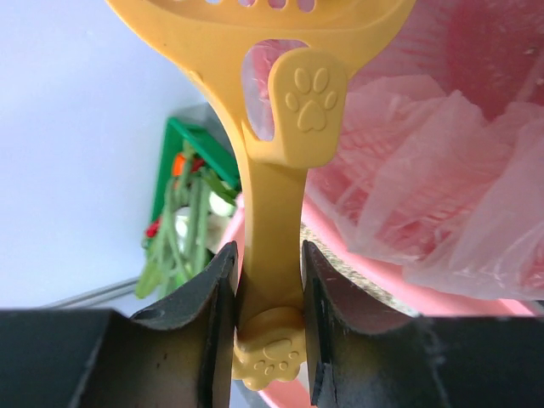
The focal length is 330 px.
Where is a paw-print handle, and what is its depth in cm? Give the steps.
Position in the image: (308, 78)
Opposite edges: (284, 165), (311, 47)
Size in the image = sqrt((311 - 284)**2 + (165 - 47)**2) = 121 px
Physical size ~ 3.0 cm
Distance from the camera = focal length * physical size / size in the image = 330 * 3.0 / 121 = 8.2 cm
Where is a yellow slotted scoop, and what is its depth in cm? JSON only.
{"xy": [206, 37], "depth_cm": 8.5}
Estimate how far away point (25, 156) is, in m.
0.504
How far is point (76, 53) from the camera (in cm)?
45.3
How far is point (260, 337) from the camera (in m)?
0.117
